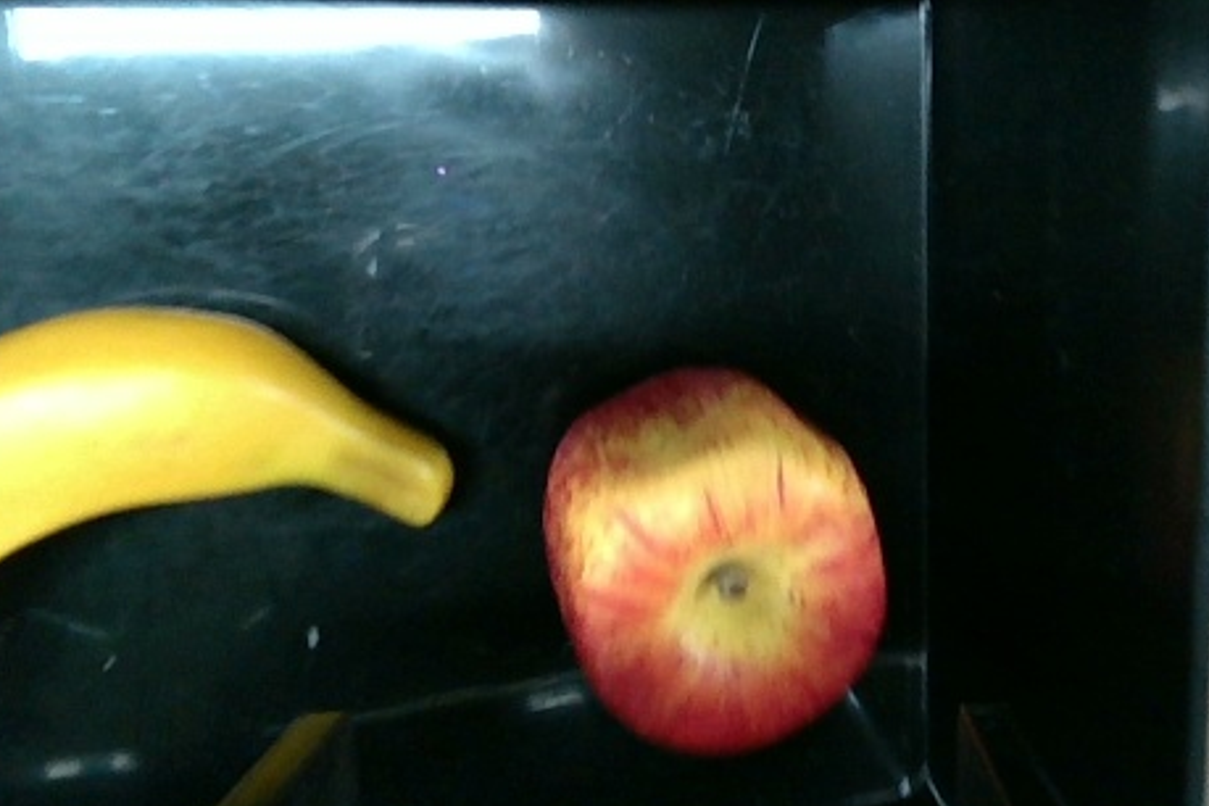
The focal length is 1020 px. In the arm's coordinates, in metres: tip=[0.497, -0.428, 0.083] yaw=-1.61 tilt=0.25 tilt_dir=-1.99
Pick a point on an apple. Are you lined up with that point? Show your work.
Apple: pixel (709, 530)
Going straight down, the gripper lands at: (640, 658)
Error right in the picture ~ 0.013 m
Error up in the picture ~ 0.024 m
Picture right, in the arm's axes = (cos(yaw), sin(yaw)) = (cos(-1.61), sin(-1.61)) = (-0.039, -0.999)
Picture up, in the arm's axes = (-sin(yaw), cos(yaw)) = (0.999, -0.039)
Move = error right * picture right + error up * picture up = 0.013 * (-0.039, -0.999) + 0.024 * (0.999, -0.039) = (0.023, -0.014) m
Goal = tip + move = (0.497, -0.428) + (0.023, -0.014) = (0.520, -0.442) m
Distance to move = sqrt(0.023**2 + (-0.014)**2) = 0.027 m
Lined up (within 0.02 m)? 0.027 >= 0.02, so no
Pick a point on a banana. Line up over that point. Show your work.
Banana: pixel (101, 412)
Going straight down, the gripper lands at: (640, 658)
Error right in the picture ~ -0.095 m
Error up in the picture ~ 0.046 m
Picture right, in the arm's axes = (cos(yaw), sin(yaw)) = (cos(-1.61), sin(-1.61)) = (-0.039, -0.999)
Picture up, in the arm's axes = (-sin(yaw), cos(yaw)) = (0.999, -0.039)
Move = error right * picture right + error up * picture up = -0.095 * (-0.039, -0.999) + 0.046 * (0.999, -0.039) = (0.050, 0.093) m
Goal = tip + move = (0.497, -0.428) + (0.050, 0.093) = (0.547, -0.335) m
Distance to move = sqrt(0.050**2 + 0.093**2) = 0.106 m
Lined up already (within 0.02 m)? 0.106 >= 0.02, so no
